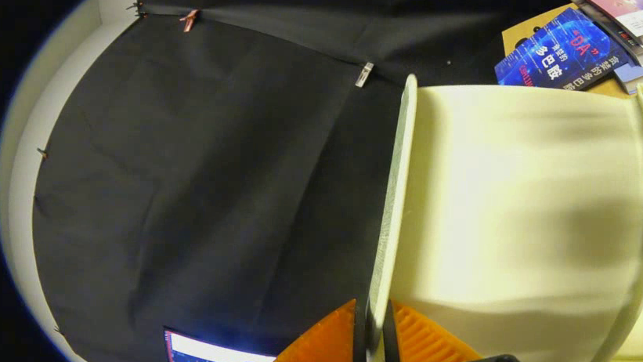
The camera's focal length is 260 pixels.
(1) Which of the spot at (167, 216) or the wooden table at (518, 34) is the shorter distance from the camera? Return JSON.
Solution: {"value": "wooden table at (518, 34)"}
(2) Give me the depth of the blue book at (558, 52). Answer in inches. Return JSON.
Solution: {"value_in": 8.6}
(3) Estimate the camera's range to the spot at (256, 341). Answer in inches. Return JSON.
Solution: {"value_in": 22.6}
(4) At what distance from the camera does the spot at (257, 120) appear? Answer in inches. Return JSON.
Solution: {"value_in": 26.0}
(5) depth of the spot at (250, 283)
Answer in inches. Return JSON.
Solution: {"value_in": 23.8}
